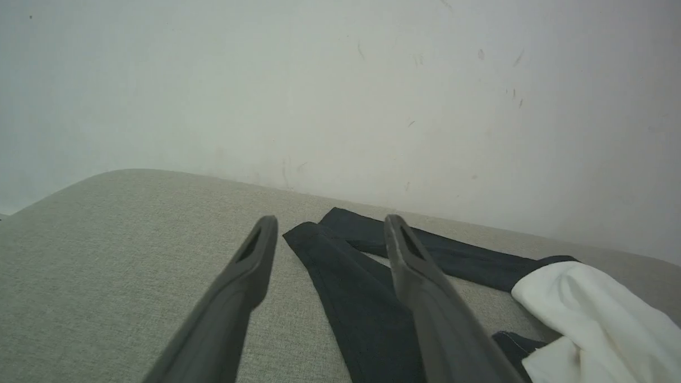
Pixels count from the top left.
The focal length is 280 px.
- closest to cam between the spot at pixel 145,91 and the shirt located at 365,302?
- The shirt located at 365,302 sits closer.
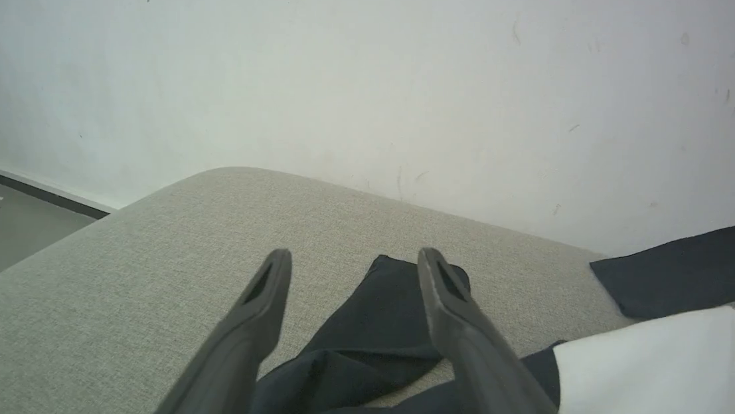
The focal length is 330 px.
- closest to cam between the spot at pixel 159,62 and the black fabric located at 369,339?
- The black fabric located at 369,339 sits closer.
